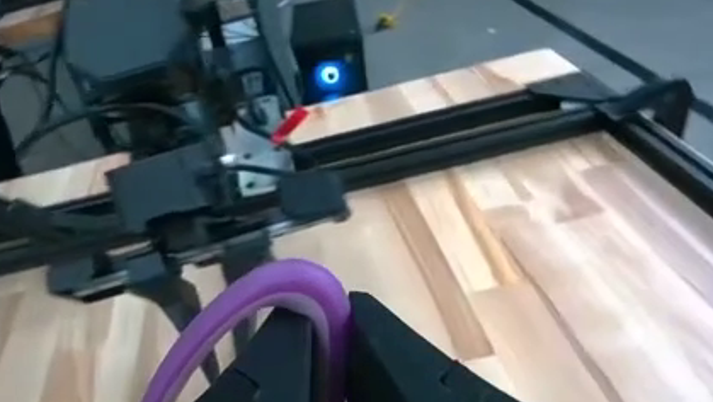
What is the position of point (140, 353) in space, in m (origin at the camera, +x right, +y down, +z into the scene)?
(-0.156, 0.110, 0.380)

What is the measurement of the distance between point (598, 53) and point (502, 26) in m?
0.54

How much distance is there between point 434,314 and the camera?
1.246 ft

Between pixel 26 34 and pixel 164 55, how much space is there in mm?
1344

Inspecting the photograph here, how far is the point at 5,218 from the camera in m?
0.45

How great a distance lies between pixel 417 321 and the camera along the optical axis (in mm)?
378

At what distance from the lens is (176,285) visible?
310mm

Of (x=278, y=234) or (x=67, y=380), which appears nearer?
(x=278, y=234)

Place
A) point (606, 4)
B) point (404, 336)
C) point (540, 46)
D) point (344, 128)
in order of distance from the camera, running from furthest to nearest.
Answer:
point (606, 4) > point (540, 46) > point (344, 128) > point (404, 336)

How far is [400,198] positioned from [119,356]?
261 mm

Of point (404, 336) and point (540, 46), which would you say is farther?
point (540, 46)

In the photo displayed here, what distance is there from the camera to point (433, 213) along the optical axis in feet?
1.53

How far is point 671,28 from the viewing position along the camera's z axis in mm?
2526

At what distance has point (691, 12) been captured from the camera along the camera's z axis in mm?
2617

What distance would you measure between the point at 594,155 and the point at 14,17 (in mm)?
1432

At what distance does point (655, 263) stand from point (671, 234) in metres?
0.03

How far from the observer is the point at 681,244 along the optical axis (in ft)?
1.32

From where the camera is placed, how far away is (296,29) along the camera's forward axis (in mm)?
1929

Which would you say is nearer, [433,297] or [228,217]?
[228,217]

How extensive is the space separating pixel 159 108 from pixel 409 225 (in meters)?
0.23

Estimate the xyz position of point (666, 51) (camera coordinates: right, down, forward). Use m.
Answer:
(1.192, -0.575, 2.368)

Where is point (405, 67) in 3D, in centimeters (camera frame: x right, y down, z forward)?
(21.4, -61.1, 264.6)

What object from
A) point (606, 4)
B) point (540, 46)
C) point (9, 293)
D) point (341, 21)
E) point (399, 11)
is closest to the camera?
point (9, 293)
